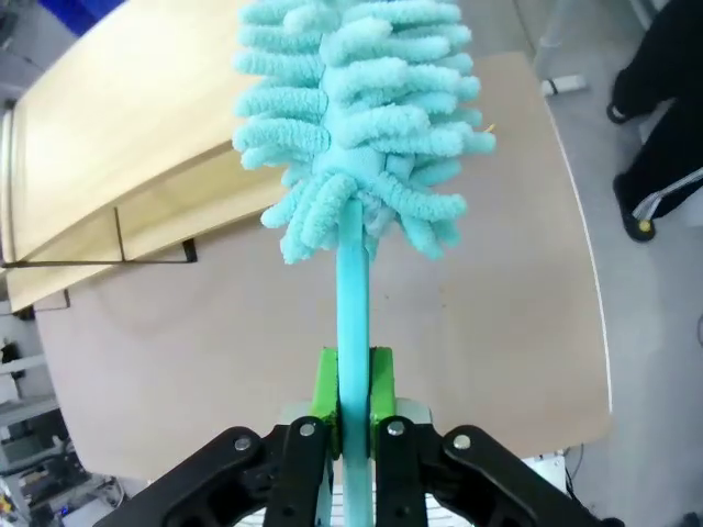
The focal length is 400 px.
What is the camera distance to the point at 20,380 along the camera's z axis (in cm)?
220.4

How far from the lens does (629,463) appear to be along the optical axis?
1165 mm

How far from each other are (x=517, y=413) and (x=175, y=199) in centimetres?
55.8

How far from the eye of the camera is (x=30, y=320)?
2059mm

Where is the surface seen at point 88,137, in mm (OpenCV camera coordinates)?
(-228, -116, 277)

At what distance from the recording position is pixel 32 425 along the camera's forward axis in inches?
71.29

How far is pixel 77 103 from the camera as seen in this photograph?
0.28m

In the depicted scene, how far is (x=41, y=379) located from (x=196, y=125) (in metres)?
2.90

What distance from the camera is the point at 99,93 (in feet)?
0.90

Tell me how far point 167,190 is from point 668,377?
164.8 centimetres

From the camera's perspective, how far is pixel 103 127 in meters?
0.27

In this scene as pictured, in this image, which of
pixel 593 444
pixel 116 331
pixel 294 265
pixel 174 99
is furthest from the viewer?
pixel 593 444

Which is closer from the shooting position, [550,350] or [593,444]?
[550,350]

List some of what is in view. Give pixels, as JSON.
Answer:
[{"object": "turquoise duster", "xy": [358, 133]}]

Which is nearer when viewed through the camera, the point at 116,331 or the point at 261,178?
the point at 261,178

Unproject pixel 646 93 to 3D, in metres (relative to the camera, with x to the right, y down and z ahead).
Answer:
(0.905, -0.547, 0.892)

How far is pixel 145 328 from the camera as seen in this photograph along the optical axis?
0.69 m

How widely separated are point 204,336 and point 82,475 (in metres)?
2.17
